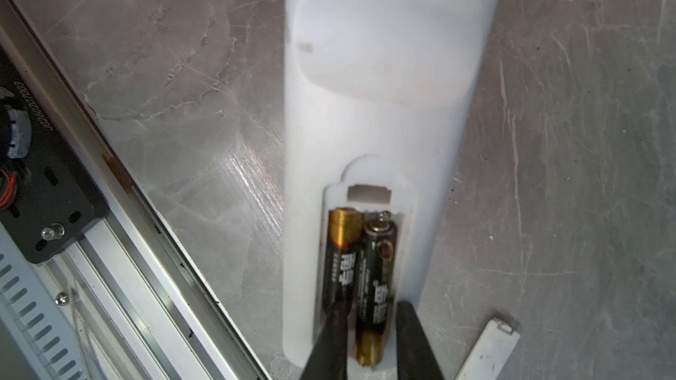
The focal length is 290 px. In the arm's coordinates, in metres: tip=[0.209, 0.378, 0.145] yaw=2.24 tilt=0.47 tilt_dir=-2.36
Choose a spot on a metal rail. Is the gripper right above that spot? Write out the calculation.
Metal rail: pixel (119, 187)
Going straight down, the gripper lands at: (373, 316)
Error right in the picture ≈ -0.212 m
Error up in the picture ≈ 0.024 m
Picture right, in the arm's axes = (cos(yaw), sin(yaw)) = (cos(2.24), sin(2.24)) = (-0.620, 0.784)
Picture up, in the arm's axes = (-sin(yaw), cos(yaw)) = (-0.784, -0.620)
Move = error right · picture right + error up · picture up = -0.212 · (-0.620, 0.784) + 0.024 · (-0.784, -0.620) = (0.113, -0.181) m
Target = tip + move = (0.209, 0.378) + (0.113, -0.181) = (0.322, 0.197) m
Length of the move = √(0.113² + (-0.181)²) = 0.213 m
Lined up (within 0.02 m)? 0.213 ≥ 0.02, so no
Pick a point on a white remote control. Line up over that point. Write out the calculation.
White remote control: pixel (389, 56)
Going straight down, the gripper lands at: (373, 316)
Error right in the picture ≈ 0.006 m
Error up in the picture ≈ 0.070 m
Picture right, in the arm's axes = (cos(yaw), sin(yaw)) = (cos(2.24), sin(2.24)) = (-0.620, 0.784)
Picture up, in the arm's axes = (-sin(yaw), cos(yaw)) = (-0.784, -0.620)
Move = error right · picture right + error up · picture up = 0.006 · (-0.620, 0.784) + 0.070 · (-0.784, -0.620) = (-0.059, -0.039) m
Target = tip + move = (0.209, 0.378) + (-0.059, -0.039) = (0.150, 0.339) m
Length of the move = √((-0.059)² + (-0.039)²) = 0.071 m
Already lined up (within 0.02 m)? 0.071 ≥ 0.02, so no
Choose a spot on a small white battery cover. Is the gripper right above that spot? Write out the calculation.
Small white battery cover: pixel (487, 358)
Going straight down, the gripper lands at: (373, 316)
Error right in the picture ≈ 0.078 m
Error up in the picture ≈ -0.093 m
Picture right, in the arm's axes = (cos(yaw), sin(yaw)) = (cos(2.24), sin(2.24)) = (-0.620, 0.784)
Picture up, in the arm's axes = (-sin(yaw), cos(yaw)) = (-0.784, -0.620)
Move = error right · picture right + error up · picture up = 0.078 · (-0.620, 0.784) + (-0.093) · (-0.784, -0.620) = (0.025, 0.119) m
Target = tip + move = (0.209, 0.378) + (0.025, 0.119) = (0.234, 0.497) m
Length of the move = √(0.025² + 0.119²) = 0.122 m
Lined up (within 0.02 m)? 0.122 ≥ 0.02, so no
